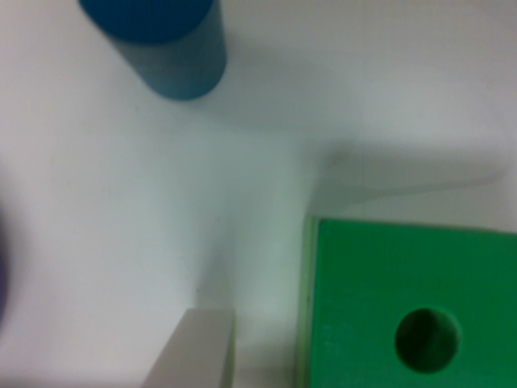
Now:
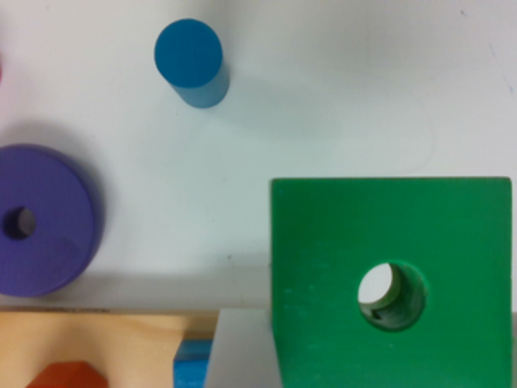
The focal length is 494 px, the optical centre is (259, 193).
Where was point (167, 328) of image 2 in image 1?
out of view
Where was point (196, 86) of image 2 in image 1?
[162, 43]
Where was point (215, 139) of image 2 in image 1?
[202, 155]
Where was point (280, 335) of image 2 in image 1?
moved
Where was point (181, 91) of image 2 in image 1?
[135, 58]
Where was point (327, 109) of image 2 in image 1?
[391, 105]
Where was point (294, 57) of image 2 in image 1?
[337, 18]
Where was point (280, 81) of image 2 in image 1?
[313, 58]
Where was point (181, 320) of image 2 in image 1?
out of view
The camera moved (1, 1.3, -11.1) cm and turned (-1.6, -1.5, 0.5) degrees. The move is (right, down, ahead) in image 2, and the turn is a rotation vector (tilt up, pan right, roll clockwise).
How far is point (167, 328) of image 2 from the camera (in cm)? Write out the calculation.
Match in image 1: out of view, so can't triangulate
Depth by eye ≈ 25.4 cm
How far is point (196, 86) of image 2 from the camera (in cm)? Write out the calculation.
Match in image 1: (162, 43)
Lens distortion: small
With the camera's turn undone = (162, 43) rotated by (1.6, 1.5, -0.5) degrees = (173, 29)
Parallax in y = 29 - 86 = -57 px
Pixels from centre = 29 - 193 = -164 px
Depth = (focal length * move down - pixels from centre * move ahead) / parallax = (494 * 1.3 - (-164) * (-11.1)) / (-57) = (642.2 - 1820.4) / (-57) = -1178.2 / (-57) = 20.7 cm
